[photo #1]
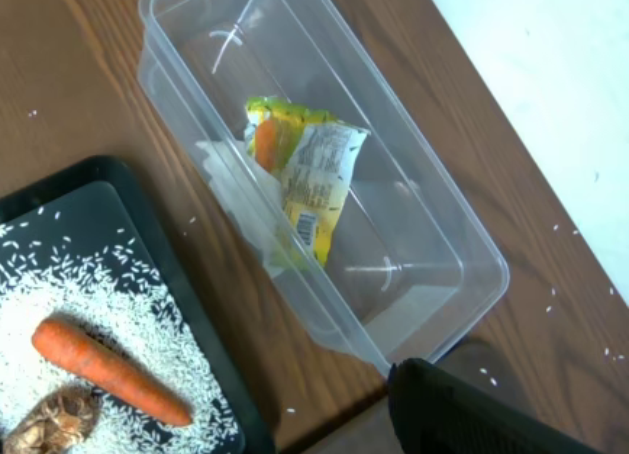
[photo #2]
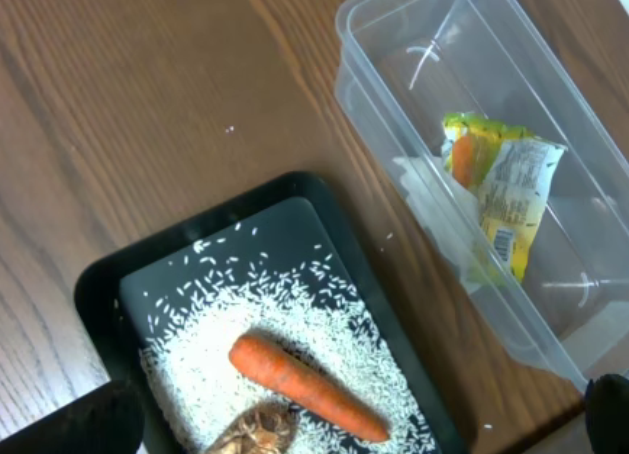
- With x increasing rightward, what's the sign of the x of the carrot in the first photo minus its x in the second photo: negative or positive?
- negative
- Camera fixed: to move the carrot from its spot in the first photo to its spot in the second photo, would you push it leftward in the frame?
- no
